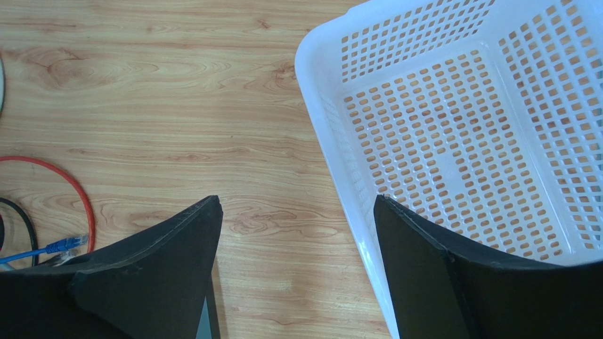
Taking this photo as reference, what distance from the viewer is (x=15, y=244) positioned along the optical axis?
0.39 metres

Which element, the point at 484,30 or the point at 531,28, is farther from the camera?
the point at 484,30

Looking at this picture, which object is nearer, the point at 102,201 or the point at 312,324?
the point at 312,324

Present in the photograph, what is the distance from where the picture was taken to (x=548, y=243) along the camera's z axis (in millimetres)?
339

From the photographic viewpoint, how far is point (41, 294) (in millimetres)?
48

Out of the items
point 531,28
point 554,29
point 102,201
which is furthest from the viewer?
point 102,201

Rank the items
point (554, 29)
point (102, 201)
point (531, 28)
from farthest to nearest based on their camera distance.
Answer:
point (102, 201) > point (531, 28) > point (554, 29)

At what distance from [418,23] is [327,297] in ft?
1.02

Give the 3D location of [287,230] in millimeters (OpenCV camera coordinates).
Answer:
(-13, 75, 367)

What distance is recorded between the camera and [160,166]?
381 mm

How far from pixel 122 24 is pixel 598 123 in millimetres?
539

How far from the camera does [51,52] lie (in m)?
0.40

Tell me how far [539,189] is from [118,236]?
1.668 ft

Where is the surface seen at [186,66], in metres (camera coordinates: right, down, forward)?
(-0.142, -0.130, 0.386)

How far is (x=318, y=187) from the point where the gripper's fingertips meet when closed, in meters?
0.22

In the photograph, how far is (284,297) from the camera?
363mm

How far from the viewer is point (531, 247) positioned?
0.34 metres

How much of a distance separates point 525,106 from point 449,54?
102 millimetres

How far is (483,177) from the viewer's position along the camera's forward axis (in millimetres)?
348

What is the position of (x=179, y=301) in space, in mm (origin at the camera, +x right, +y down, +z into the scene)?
(-38, 43, 98)

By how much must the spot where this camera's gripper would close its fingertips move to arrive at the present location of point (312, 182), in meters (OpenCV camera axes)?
(0.019, 0.000, 0.218)

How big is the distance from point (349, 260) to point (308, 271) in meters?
0.05

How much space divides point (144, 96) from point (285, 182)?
0.21 m

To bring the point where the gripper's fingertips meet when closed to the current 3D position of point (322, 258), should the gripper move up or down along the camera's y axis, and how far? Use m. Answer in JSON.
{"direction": "down", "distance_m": 0.090}

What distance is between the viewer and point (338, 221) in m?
0.36

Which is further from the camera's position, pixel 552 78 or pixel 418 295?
pixel 552 78

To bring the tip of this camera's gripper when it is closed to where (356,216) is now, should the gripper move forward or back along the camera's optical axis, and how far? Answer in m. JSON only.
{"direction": "forward", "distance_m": 0.105}
